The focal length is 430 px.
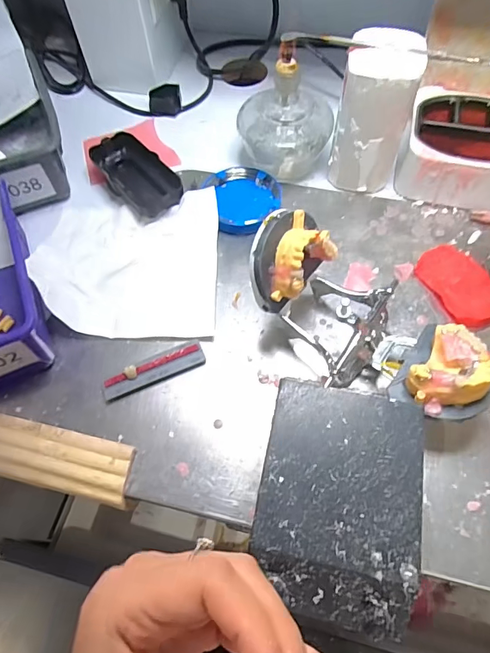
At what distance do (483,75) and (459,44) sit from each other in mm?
40

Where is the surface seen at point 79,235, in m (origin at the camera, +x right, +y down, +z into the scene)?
(-0.160, -0.088, 0.411)

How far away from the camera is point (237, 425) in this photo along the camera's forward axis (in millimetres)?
326

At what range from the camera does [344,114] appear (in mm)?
368

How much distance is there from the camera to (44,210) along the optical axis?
42.9cm

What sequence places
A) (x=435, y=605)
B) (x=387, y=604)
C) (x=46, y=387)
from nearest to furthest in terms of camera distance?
(x=387, y=604)
(x=46, y=387)
(x=435, y=605)

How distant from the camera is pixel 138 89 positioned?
0.537 m

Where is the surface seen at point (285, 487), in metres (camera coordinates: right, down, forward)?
(0.021, 0.084, 0.223)

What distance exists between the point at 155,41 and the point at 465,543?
561mm

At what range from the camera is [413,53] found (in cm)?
33.8

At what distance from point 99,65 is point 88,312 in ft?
1.087

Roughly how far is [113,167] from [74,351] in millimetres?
210

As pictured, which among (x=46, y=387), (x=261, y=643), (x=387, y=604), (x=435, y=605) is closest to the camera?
(x=261, y=643)

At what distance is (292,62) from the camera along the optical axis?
0.365 meters

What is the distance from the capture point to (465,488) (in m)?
0.298

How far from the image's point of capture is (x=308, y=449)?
23.2 centimetres

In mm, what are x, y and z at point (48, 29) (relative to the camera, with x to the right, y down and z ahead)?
(-271, -411, 588)

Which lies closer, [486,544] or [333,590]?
[333,590]

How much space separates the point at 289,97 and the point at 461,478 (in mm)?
352

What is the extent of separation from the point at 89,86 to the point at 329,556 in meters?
0.567

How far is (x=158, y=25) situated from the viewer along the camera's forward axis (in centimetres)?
47.2

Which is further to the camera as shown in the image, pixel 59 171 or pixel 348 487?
pixel 59 171

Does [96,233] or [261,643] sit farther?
[96,233]
